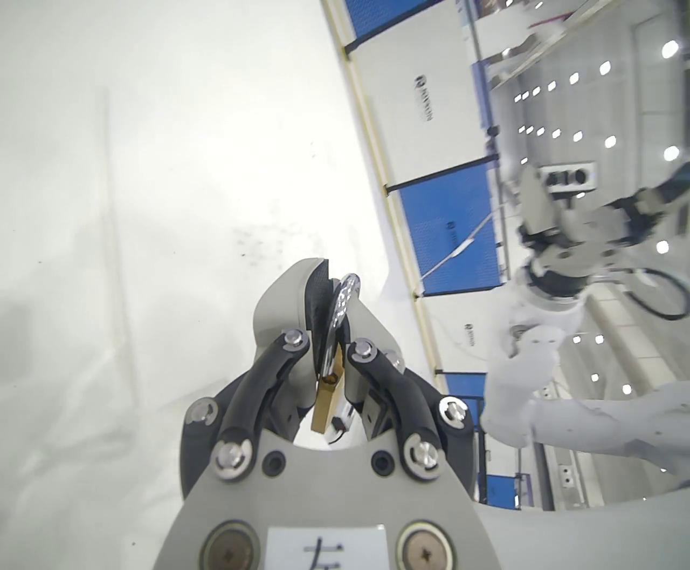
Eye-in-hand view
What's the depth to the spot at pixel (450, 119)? That's 2.397 metres.
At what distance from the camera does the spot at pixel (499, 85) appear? About 3.869 metres from the camera.
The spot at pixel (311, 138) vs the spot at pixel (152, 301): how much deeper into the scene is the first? Approximately 0.195 metres.
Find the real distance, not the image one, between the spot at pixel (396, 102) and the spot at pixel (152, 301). I'd say 3.087 metres.
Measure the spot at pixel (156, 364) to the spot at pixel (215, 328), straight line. roughly 0.048 metres
